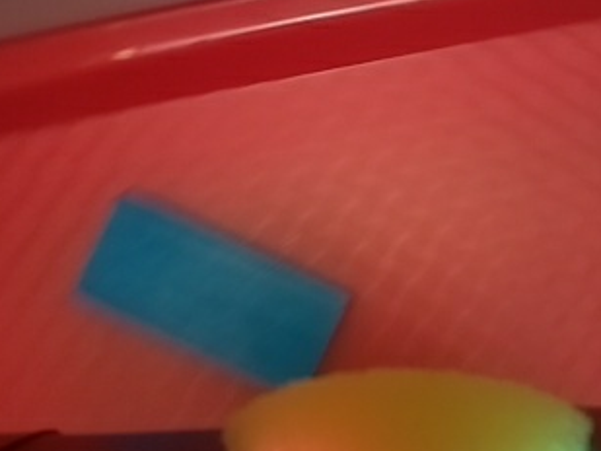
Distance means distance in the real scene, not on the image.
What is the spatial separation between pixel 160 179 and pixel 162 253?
0.83 inches

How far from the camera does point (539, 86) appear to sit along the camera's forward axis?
171mm

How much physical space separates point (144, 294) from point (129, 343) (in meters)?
0.017

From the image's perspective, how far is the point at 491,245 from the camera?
16.9 centimetres

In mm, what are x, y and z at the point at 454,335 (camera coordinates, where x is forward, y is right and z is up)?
(168, 40, -29)

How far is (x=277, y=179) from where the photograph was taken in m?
0.171

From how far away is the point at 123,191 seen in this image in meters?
0.172

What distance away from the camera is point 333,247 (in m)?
0.170

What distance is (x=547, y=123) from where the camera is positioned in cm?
17.0

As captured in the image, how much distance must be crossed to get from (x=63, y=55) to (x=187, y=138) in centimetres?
3.6

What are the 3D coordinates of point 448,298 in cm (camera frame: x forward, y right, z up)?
(16.8, 3.9, -1.9)

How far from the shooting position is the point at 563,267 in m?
0.168

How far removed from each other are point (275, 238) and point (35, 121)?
2.68 inches

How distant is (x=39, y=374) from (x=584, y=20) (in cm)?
17.4

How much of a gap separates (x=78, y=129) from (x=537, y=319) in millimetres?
131

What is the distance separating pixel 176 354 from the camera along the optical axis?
0.171m

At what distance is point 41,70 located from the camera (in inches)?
6.67

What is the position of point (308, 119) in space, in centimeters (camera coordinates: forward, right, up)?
(17.2, 0.2, 2.8)
